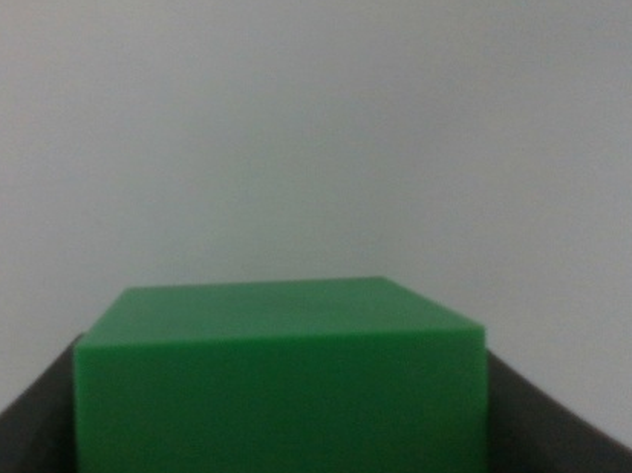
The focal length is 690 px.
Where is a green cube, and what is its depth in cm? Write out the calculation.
Pixel: (291, 381)
Edges: (75, 380), (485, 380)
Span in the image = 485 - 75 = 410 px
Real span ≈ 5.6 cm
Distance = focal length · real span / span in the image = 690 · 5.6 / 410 = 9.4 cm
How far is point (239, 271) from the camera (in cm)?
17.9
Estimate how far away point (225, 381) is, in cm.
9.6
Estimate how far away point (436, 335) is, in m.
0.10
